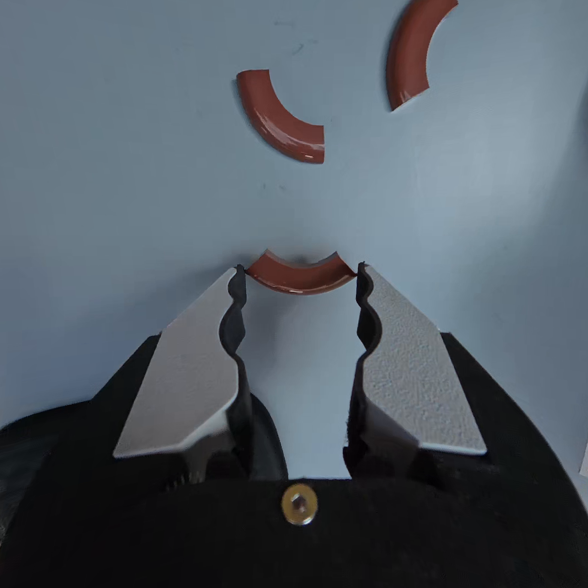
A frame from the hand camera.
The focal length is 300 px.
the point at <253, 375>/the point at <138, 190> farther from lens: point at <253, 375>
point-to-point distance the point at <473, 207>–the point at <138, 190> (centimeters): 18.2
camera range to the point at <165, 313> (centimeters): 17.7
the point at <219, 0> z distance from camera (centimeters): 13.8
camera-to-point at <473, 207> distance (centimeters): 16.6
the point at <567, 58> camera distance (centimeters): 14.8
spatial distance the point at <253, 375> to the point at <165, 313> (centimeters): 6.4
